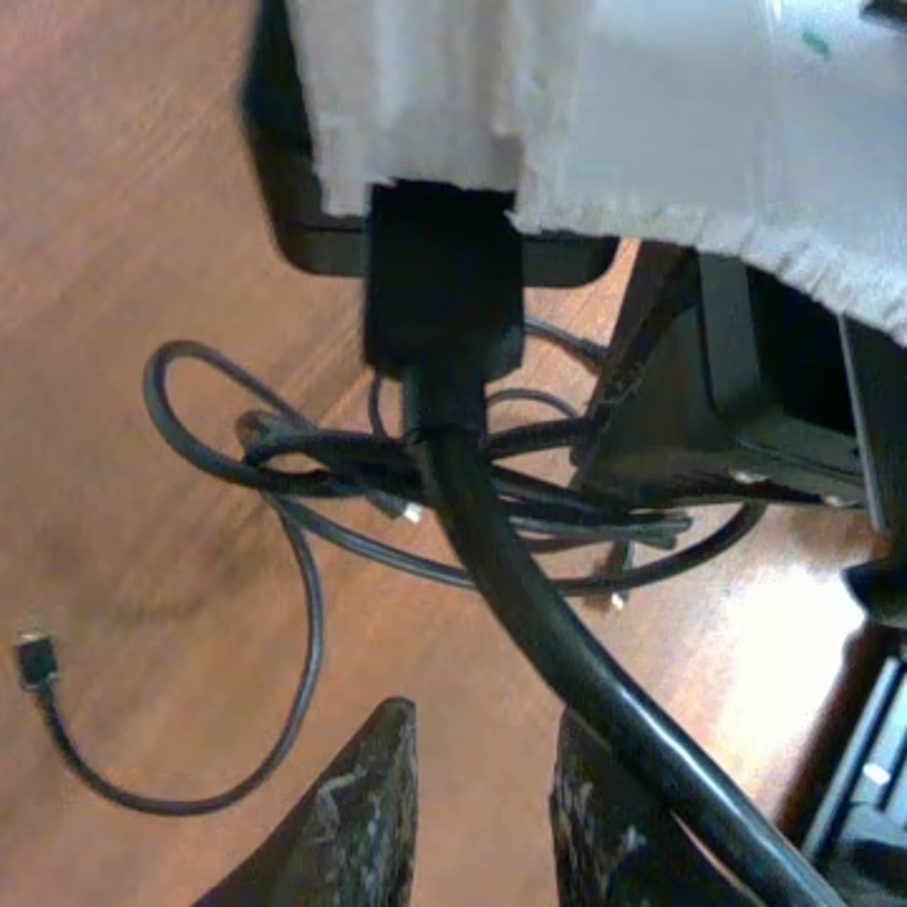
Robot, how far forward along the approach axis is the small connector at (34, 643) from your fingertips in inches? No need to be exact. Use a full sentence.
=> Along the tool axis, the small connector at (34, 643) sits beyond the tool tip by 9 inches.
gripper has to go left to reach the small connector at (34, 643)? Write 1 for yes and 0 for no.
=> 1
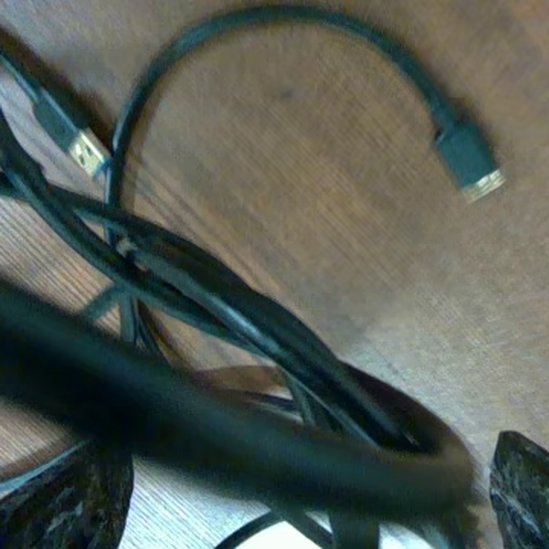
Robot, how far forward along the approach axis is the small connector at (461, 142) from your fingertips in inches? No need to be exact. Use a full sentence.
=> Along the tool axis, the small connector at (461, 142) sits beyond the tool tip by 4 inches.
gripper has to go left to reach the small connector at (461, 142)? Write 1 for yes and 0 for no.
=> 0
